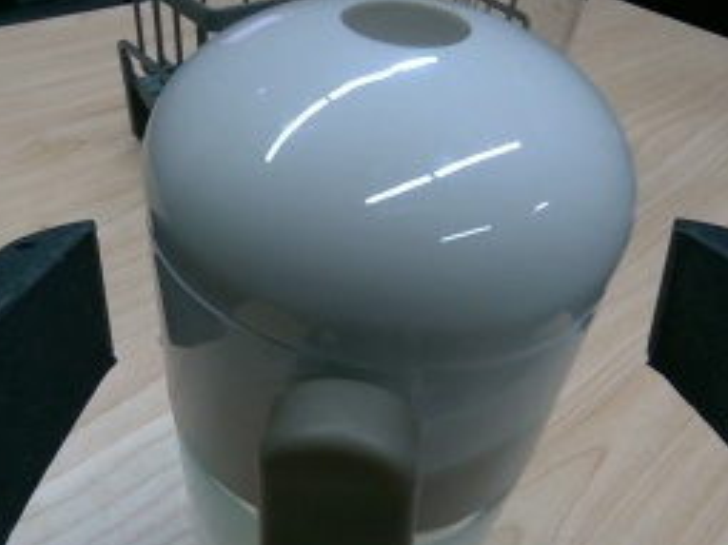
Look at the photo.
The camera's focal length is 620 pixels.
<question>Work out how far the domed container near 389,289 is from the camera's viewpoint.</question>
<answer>5.6 centimeters</answer>
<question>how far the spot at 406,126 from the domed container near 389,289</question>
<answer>1.6 centimeters</answer>
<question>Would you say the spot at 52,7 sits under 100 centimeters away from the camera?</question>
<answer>no</answer>
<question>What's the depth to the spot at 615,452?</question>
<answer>23.2 centimeters</answer>
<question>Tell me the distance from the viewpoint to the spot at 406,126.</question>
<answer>5.9 centimeters</answer>
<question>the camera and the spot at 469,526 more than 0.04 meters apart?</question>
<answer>yes</answer>
